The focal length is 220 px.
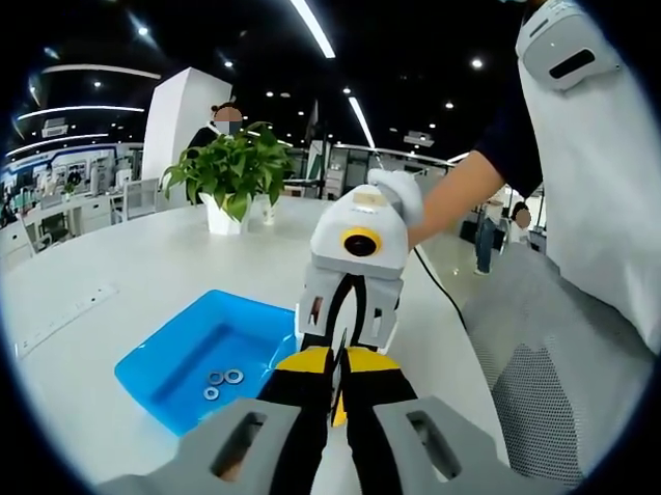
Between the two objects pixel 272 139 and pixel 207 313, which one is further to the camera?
pixel 272 139

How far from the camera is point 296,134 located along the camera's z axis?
5204 mm

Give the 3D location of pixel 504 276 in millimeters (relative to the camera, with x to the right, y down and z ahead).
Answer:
(281, 47, 269)

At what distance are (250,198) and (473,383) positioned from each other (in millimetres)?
614

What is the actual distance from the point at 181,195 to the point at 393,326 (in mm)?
3064

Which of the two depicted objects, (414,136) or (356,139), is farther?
(356,139)

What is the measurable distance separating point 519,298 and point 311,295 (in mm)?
294

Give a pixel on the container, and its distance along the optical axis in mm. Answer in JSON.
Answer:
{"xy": [197, 357], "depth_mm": 185}

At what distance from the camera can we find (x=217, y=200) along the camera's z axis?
49.7 cm

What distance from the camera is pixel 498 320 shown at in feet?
0.800

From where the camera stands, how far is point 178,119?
6.918 feet

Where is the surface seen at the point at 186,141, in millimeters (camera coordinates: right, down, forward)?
(-2078, -1516, 2374)

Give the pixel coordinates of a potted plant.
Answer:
(232, 175)

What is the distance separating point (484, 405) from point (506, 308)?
0.156 meters

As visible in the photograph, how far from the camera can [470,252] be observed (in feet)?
12.655

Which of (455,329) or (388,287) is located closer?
(388,287)

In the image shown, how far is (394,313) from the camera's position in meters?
0.166

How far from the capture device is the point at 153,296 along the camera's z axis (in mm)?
264

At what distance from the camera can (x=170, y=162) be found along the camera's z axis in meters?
2.250
